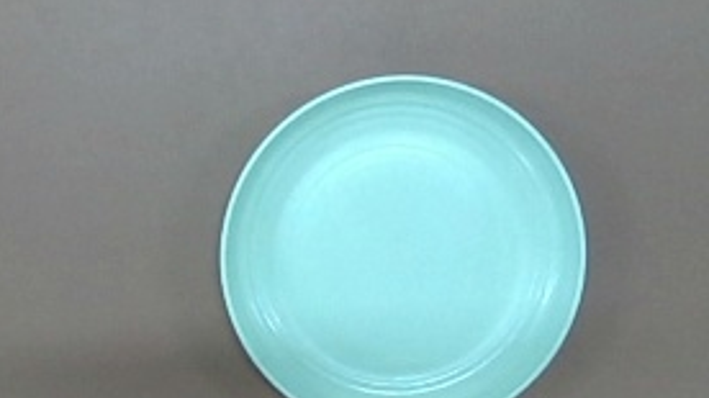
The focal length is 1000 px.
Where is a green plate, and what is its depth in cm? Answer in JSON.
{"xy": [402, 232], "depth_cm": 55.7}
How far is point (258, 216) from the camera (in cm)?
54.9
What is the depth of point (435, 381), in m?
0.56
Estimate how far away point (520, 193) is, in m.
0.55
